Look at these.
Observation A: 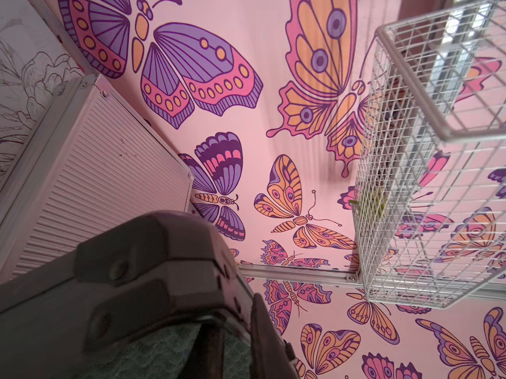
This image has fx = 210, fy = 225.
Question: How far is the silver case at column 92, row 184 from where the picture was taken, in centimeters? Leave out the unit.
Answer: 19.3

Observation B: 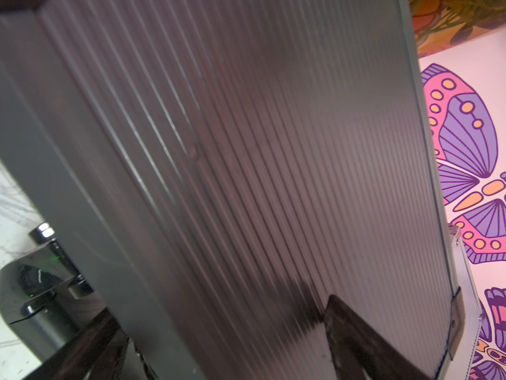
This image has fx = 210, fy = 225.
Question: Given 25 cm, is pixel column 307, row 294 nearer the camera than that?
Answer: Yes.

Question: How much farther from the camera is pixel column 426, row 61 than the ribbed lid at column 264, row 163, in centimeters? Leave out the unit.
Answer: 23.7

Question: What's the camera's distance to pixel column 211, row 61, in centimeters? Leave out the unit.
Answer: 6.6

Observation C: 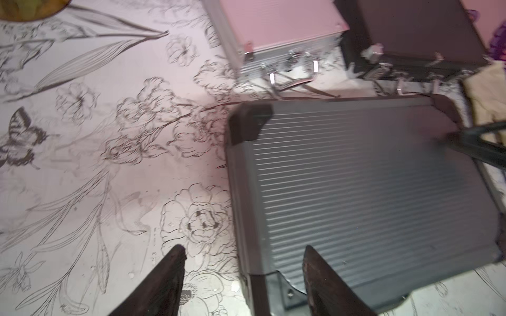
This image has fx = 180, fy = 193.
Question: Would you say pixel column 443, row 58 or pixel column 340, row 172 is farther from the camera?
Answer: pixel column 443, row 58

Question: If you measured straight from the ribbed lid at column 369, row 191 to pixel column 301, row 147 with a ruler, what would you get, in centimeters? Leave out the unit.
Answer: 8.6

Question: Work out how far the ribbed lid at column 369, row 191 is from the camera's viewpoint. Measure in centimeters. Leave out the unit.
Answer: 19.0

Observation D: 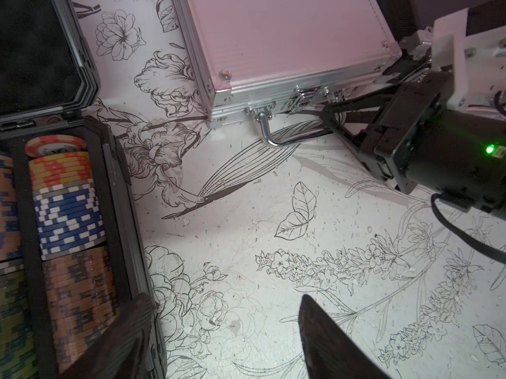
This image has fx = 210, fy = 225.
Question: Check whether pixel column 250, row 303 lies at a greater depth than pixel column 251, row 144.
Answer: No.

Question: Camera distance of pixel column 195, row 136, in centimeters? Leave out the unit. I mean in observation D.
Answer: 22.8

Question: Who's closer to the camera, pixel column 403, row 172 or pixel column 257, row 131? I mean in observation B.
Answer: pixel column 257, row 131

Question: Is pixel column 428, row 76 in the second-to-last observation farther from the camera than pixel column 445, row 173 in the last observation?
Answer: Yes.

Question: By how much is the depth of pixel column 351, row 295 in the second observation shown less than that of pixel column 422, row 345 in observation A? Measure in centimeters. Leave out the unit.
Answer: 46.2

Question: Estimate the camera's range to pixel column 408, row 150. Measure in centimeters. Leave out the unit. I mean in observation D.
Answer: 18.3

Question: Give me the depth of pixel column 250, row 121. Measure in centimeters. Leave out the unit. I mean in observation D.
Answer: 24.9

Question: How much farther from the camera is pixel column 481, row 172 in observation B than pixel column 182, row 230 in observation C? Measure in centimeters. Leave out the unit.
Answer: 11.0

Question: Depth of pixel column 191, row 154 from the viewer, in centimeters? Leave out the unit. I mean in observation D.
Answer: 22.3

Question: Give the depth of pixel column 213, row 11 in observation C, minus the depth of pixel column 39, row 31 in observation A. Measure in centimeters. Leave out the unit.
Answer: 11.0

